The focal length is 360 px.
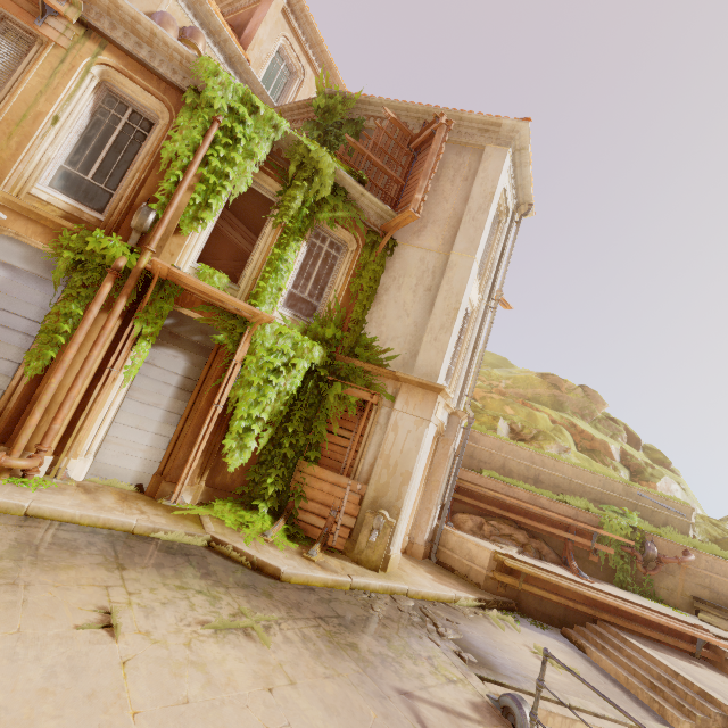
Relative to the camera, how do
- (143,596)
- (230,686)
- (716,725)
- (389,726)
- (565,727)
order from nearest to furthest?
(230,686) < (389,726) < (143,596) < (565,727) < (716,725)

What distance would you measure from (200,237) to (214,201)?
2.82ft

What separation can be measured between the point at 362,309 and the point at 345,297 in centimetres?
61

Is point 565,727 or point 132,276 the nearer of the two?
point 565,727

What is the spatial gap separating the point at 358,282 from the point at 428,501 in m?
6.80

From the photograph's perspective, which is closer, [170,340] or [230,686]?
[230,686]

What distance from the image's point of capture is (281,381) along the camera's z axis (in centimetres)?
888

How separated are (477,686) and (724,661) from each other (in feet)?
27.2

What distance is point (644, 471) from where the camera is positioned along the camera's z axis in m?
21.2

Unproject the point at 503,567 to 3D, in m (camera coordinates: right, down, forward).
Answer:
(3.73, 5.43, 9.73)

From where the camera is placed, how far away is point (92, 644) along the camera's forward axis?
3521 millimetres

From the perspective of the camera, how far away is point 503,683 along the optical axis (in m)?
5.65

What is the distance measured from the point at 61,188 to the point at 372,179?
7.96 metres

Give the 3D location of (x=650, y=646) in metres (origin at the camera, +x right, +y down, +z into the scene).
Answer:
(6.78, 6.70, 8.62)

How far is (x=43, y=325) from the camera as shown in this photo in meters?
6.66

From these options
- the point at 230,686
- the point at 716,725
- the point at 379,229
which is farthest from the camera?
the point at 379,229

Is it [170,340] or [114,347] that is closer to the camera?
[114,347]

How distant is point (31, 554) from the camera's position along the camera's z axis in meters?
4.59

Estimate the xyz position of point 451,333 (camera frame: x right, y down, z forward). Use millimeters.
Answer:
(2327, -806, 9734)

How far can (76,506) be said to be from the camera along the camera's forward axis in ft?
19.4

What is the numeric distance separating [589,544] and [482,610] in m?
5.35

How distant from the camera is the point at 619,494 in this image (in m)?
14.0

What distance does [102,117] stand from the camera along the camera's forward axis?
779 cm
